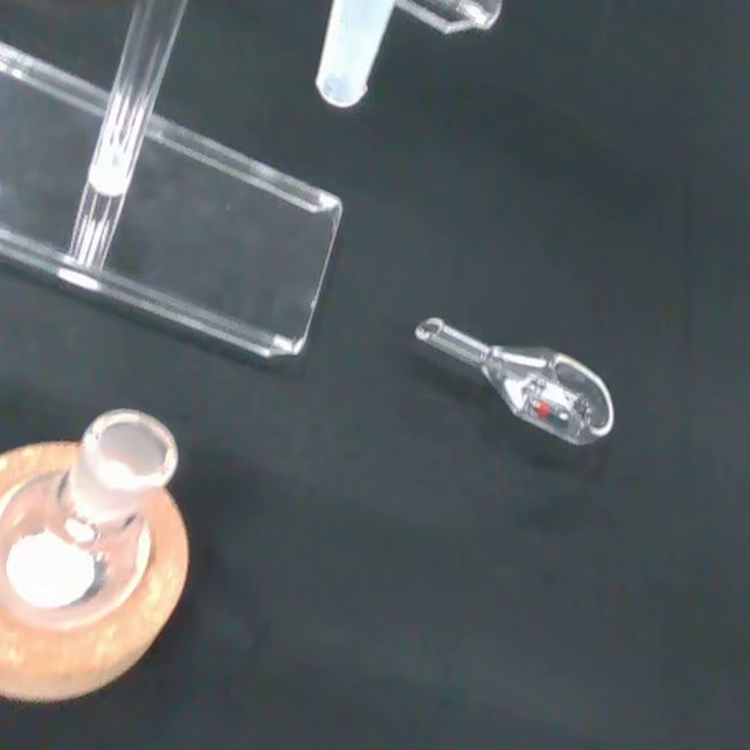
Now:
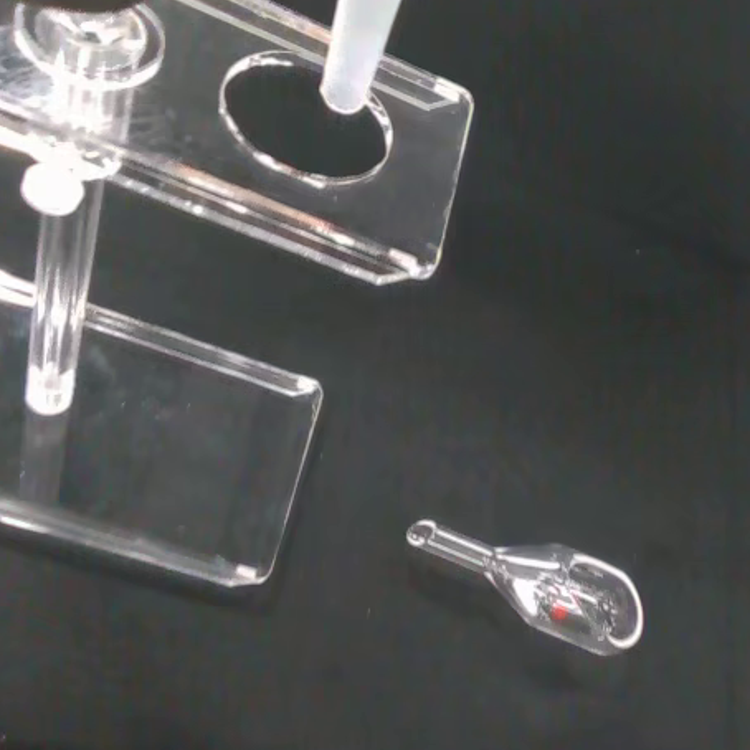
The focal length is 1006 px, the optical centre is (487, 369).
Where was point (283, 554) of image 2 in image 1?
[312, 334]
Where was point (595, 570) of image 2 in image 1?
[576, 371]
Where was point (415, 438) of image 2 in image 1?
[420, 257]
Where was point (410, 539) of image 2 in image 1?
[418, 333]
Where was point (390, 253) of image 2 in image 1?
[461, 1]
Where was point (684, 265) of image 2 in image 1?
[652, 145]
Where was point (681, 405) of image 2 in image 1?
[647, 260]
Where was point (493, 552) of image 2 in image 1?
[490, 349]
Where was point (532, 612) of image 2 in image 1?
[519, 405]
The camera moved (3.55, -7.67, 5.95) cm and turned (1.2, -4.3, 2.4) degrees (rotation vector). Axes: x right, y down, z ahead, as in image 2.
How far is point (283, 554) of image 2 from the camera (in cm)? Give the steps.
Same point in image 1: (312, 334)
Lens distortion: small
Without the rotation = (312, 334) rotated by (-1.2, 4.3, -2.4) degrees = (388, 361)
Shift in y = 361 − 554 = -193 px
Pixels from centre = 361 − 369 = -8 px
Depth = (focal length × move down − pixels from centre × move ahead) ÷ shift = (1006 × (-7.67) − (-8) × 5.95) ÷ (-193) = (-7716.02 − (-47.6)) ÷ (-193) = -7668.42 ÷ (-193) = 39.7 cm
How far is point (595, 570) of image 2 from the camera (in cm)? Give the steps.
Same point in image 1: (576, 371)
Lens distortion: small
Without the rotation = (576, 371) rotated by (-1.2, 4.3, -2.4) degrees = (653, 387)
Shift in y = 387 − 570 = -183 px
Pixels from centre = 387 − 369 = 18 px
Depth = (focal length × move down − pixels from centre × move ahead) ÷ shift = (1006 × (-7.67) − 18 × 5.95) ÷ (-183) = (-7716.02 − 107.1) ÷ (-183) = -7823.12 ÷ (-183) = 42.7 cm
